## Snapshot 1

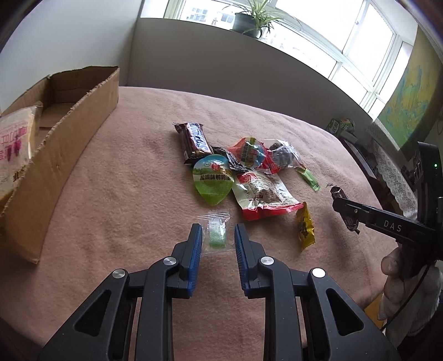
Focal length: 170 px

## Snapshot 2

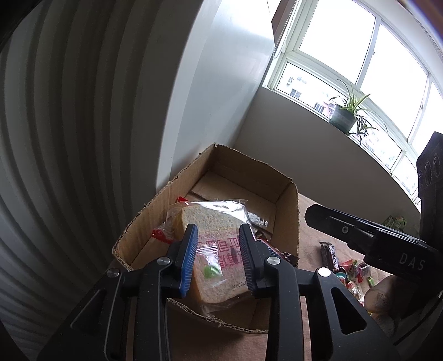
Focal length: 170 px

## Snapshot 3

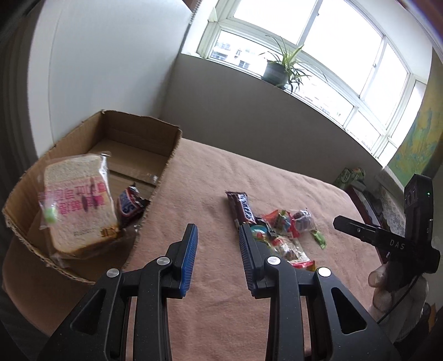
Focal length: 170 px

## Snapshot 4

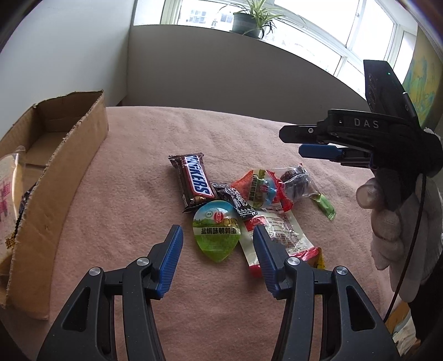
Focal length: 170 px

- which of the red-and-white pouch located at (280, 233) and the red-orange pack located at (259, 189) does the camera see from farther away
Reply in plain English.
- It would be the red-orange pack.
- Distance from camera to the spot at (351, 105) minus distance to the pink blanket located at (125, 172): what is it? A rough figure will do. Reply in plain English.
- Around 49 centimeters, I think.
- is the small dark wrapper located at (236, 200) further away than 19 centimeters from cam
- Nope
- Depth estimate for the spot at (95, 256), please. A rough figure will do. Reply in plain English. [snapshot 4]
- Roughly 11 centimeters.
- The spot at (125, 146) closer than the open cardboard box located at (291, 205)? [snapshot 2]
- Yep
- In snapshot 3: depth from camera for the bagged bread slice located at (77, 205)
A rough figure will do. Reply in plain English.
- Approximately 12 centimeters.
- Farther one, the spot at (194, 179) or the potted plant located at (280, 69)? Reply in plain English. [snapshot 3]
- The potted plant located at (280, 69), it's more distant.
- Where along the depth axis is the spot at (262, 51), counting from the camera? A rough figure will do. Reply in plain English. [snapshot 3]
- Maybe 107 centimeters.
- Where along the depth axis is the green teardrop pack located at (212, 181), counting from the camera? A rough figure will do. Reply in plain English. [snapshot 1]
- 16 centimeters.
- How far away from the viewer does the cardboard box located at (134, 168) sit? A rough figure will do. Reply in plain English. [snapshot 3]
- The camera is 25 centimeters from the cardboard box located at (134, 168).
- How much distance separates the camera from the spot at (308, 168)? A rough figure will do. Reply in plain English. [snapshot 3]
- It's 88 centimeters away.
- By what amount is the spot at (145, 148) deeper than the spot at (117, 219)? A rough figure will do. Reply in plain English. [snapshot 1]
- Roughly 6 centimeters.
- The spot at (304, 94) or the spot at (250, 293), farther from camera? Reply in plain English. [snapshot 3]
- the spot at (304, 94)
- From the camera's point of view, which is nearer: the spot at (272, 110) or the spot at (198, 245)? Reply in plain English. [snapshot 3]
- That's the spot at (198, 245).
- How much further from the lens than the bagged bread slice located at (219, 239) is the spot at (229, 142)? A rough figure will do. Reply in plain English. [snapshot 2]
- The spot at (229, 142) sits 44 centimeters further back.
